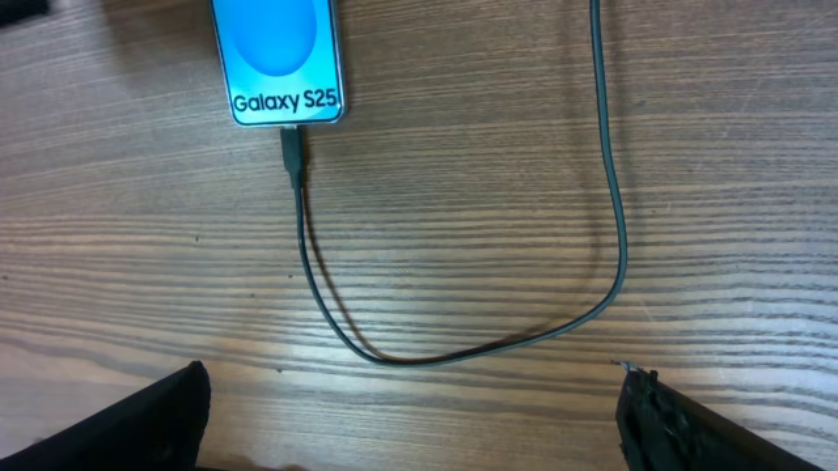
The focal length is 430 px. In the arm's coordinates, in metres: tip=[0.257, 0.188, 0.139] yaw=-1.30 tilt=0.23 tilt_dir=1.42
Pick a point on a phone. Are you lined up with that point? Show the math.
Phone: at (278, 33)
Spot straight below the gripper: (474, 210)
Error right in the picture ~ -0.105 m
Error up in the picture ~ 0.090 m
Picture right, in the arm's axes = (cos(yaw), sin(yaw)) = (cos(-1.30), sin(-1.30)) = (0.267, -0.964)
Picture up, in the arm's axes = (-sin(yaw), cos(yaw)) = (0.964, 0.267)
Move = error right * picture right + error up * picture up = -0.105 * (0.267, -0.964) + 0.090 * (0.964, 0.267) = (0.059, 0.125) m
New position = tip + move = (0.257, 0.188) + (0.059, 0.125) = (0.316, 0.313) m
Length of the move = sqrt(0.059**2 + 0.125**2) = 0.138 m
Lined up (within 0.02 m)? 0.138 >= 0.02, so no
